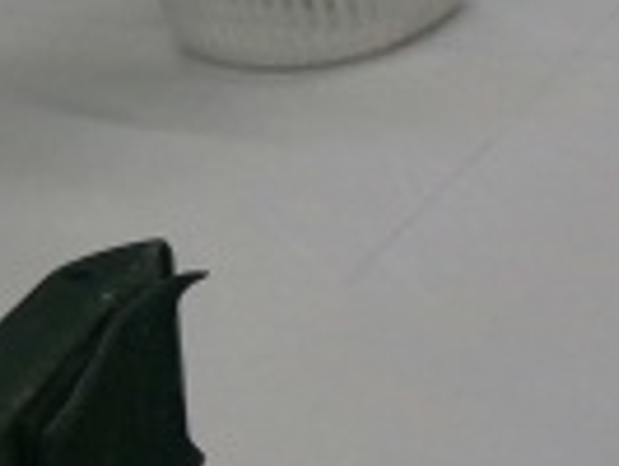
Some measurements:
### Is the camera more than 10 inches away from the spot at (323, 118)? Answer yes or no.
Yes.

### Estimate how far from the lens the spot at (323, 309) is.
9.7 inches.

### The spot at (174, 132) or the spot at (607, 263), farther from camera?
The spot at (174, 132).

